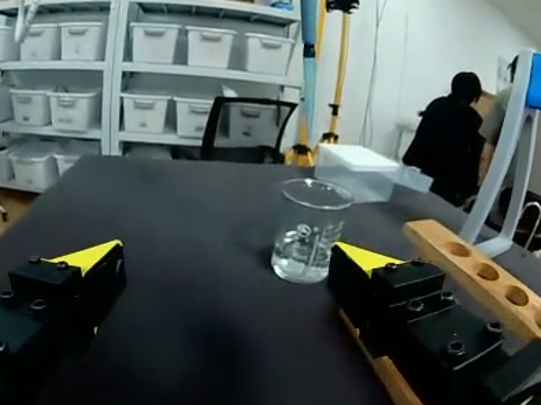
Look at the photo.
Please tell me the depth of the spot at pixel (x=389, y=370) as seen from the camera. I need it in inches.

Maybe 6.4 in.

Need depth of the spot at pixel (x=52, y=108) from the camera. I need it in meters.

The spot at pixel (x=52, y=108) sits about 1.275 m away.

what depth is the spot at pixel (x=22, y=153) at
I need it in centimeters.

Looks like 138.1 cm.

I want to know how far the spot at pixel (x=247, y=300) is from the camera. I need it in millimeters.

Estimated at 229 mm.

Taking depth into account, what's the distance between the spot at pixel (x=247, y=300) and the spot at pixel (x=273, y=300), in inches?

Approximately 0.9 in.

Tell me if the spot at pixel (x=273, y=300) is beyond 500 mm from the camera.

no

